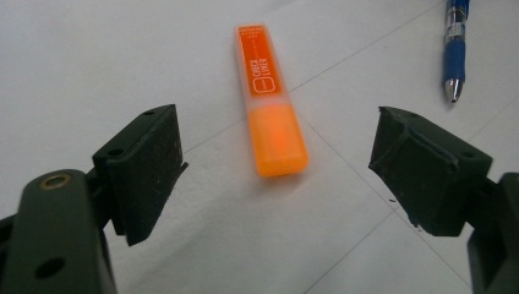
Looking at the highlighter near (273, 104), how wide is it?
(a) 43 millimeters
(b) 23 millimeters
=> (b)
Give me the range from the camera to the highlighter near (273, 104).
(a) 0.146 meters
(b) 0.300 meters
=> (a)
